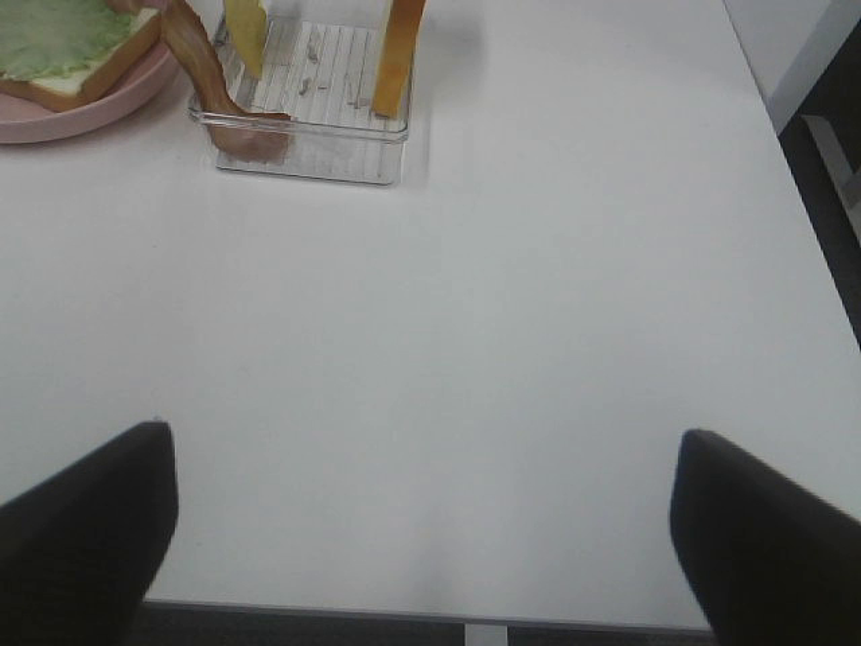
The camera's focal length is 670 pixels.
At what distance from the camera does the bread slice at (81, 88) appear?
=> 44 cm.
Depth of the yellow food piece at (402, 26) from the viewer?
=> 42 cm.
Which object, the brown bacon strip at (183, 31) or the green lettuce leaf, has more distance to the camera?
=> The green lettuce leaf.
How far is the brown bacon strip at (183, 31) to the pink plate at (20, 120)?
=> 12 cm.
